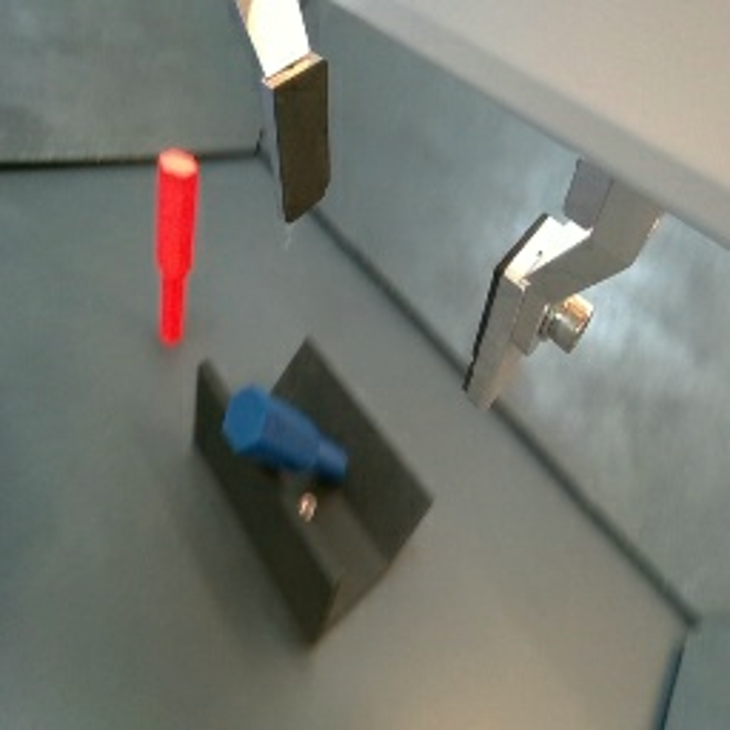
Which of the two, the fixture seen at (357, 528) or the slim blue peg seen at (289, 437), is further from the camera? The fixture
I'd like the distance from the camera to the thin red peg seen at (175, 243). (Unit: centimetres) ~28.0 centimetres
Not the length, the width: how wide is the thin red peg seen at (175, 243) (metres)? ~0.023 metres
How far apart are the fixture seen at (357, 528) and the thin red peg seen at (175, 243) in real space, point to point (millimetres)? ~175 millimetres
